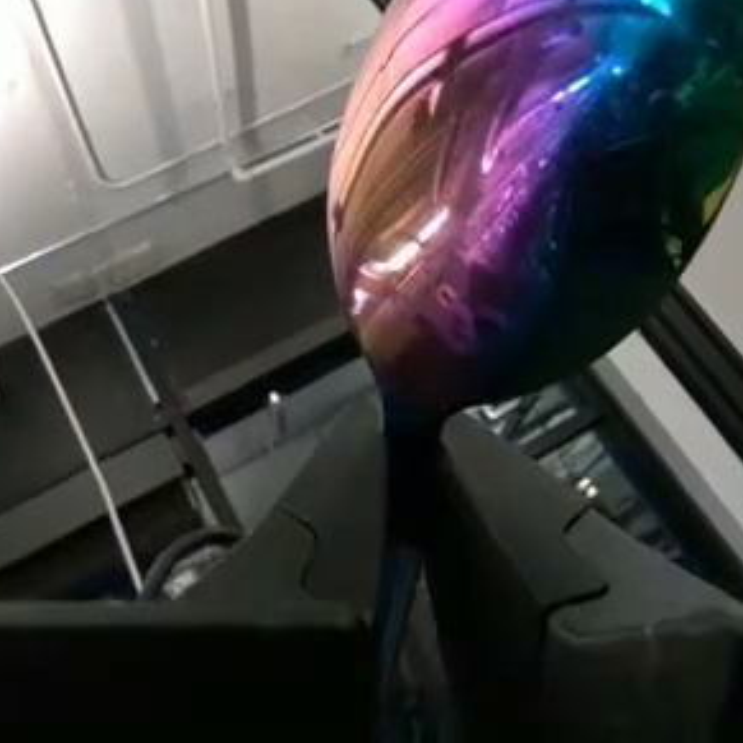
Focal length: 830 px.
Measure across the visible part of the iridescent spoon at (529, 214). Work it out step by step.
Real span ≈ 4.0 cm
Opposite edges: (345, 122), (671, 286)
Span in pixels = sqrt((671 - 345)^2 + (286 - 122)^2) = 365 px
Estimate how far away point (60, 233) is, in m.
2.725
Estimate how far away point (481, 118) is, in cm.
8.2
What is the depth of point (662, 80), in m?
0.077
